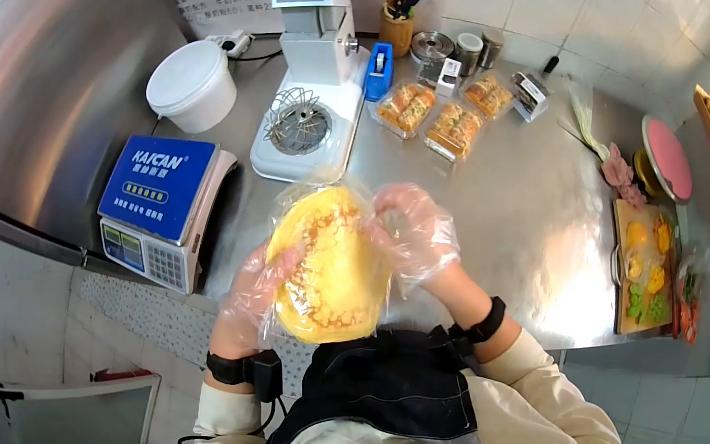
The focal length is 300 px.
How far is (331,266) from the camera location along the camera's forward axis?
310 millimetres

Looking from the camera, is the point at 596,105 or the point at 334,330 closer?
the point at 334,330

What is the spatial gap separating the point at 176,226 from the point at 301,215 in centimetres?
35.4

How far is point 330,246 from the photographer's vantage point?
1.016ft

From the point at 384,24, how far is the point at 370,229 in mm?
617

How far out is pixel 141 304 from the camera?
1.310 m

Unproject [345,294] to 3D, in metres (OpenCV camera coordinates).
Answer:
(-0.011, 0.079, 0.317)

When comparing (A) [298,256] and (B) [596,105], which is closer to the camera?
(A) [298,256]

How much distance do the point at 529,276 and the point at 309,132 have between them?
57.2cm

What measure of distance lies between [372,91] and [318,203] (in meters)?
0.486

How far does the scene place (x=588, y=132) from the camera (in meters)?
0.612

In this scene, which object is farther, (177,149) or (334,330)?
(177,149)

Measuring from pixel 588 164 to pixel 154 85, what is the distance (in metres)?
1.174

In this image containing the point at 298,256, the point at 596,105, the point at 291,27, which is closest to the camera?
the point at 298,256

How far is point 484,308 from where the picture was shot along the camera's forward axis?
30.7cm

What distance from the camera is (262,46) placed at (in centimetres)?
108.9

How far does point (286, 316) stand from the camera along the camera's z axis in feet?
1.001

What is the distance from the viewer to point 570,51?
23.80 inches

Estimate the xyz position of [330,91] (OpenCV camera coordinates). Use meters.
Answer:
(-0.057, -0.302, 0.640)

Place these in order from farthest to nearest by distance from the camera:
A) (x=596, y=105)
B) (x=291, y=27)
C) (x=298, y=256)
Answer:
(x=596, y=105) → (x=291, y=27) → (x=298, y=256)

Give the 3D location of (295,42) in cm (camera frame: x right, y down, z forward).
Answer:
(-12.6, -37.9, 53.6)

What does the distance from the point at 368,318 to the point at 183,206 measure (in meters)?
0.421

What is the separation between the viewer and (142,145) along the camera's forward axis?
0.578 meters
